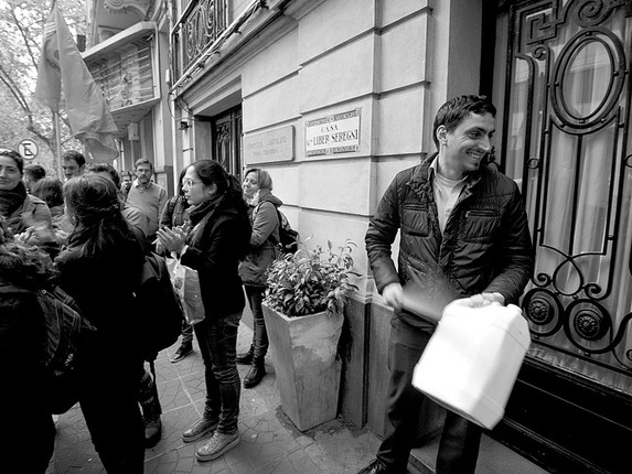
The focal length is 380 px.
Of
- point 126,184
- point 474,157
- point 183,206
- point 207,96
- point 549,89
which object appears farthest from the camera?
point 126,184

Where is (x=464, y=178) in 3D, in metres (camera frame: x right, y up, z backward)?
(0.79, 0.32, -2.02)

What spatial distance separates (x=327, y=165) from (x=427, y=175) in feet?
4.55

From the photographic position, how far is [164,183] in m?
9.82

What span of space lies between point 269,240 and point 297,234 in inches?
12.3

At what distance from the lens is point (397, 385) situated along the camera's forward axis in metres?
2.24

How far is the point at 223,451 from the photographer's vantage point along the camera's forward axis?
277 centimetres

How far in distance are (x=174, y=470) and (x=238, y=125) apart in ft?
17.5

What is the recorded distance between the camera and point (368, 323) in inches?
116

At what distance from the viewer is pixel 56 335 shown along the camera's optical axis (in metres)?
1.66

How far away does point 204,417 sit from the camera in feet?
9.94

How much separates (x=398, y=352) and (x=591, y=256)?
126 centimetres

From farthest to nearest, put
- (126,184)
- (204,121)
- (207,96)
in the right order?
(126,184) > (204,121) > (207,96)

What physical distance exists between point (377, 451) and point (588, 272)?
1768mm

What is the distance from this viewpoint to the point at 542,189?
7.96 ft

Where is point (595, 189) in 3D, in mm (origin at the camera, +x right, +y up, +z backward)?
(1610, 279, -2214)

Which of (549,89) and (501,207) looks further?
(549,89)

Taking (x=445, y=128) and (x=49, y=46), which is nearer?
(x=445, y=128)

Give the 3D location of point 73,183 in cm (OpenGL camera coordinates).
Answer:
(-135, 30, -205)

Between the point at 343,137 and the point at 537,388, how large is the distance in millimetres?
2254

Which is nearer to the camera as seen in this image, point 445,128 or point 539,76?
point 445,128

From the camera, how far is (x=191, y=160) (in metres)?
8.03

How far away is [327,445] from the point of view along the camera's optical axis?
9.44ft
